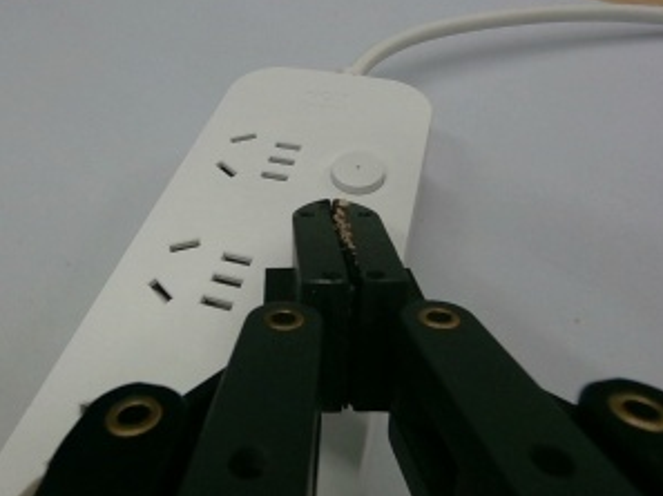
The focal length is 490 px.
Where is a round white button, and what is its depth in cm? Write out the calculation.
Location: (358, 175)
Endpoints: (331, 173), (385, 173)
Apparent size = 385 − 331 = 54 px
Real size ≈ 1.4 cm
Depth = focal length × real size ÷ apparent size = 490 × 1.4 ÷ 54 = 12.7 cm
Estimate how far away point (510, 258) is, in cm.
14.8
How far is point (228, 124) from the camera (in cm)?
15.0
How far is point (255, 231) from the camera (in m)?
0.120
